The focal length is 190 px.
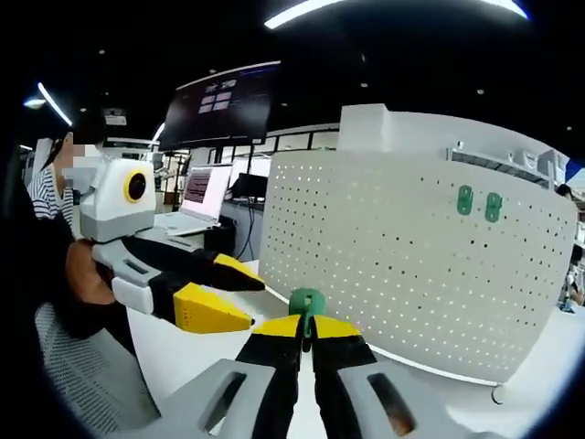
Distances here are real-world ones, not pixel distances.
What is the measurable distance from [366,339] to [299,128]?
4.580 metres

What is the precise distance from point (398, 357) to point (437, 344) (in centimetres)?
8.4

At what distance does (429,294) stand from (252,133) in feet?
2.112

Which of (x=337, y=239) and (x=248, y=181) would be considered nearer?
(x=337, y=239)

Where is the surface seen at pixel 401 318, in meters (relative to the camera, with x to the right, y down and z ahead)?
(0.177, 0.168, 0.282)

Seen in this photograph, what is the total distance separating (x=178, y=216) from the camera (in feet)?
2.450

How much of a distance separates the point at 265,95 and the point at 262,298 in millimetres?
644

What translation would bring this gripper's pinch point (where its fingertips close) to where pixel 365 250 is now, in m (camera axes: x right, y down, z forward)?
(0.101, -0.009, 0.203)

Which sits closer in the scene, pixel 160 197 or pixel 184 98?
pixel 184 98

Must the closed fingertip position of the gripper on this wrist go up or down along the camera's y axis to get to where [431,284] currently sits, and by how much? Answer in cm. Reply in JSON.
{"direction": "down", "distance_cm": 4.3}

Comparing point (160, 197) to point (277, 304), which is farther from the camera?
point (160, 197)

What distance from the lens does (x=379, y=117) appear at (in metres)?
2.426

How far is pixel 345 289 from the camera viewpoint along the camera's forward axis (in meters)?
0.357

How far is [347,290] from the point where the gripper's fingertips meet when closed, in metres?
0.251

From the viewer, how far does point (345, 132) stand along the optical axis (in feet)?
9.132

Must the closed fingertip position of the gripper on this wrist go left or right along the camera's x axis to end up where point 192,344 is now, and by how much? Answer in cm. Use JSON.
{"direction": "left", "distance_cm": 20.7}

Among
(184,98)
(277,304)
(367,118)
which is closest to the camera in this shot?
(277,304)

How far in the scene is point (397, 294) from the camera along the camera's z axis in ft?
0.952

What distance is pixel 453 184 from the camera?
0.224 meters

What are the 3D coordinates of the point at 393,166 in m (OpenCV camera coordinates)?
(0.153, -0.095, 0.289)

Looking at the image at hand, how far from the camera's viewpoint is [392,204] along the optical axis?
11.59 inches

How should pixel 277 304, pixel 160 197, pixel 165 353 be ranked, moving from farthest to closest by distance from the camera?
pixel 160 197, pixel 277 304, pixel 165 353

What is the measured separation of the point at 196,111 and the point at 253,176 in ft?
7.432

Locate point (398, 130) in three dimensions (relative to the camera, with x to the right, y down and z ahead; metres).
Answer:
(1.440, -1.406, 2.407)

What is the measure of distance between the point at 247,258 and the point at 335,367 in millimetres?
2460

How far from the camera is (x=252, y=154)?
5327mm

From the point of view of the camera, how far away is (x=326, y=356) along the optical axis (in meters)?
0.063
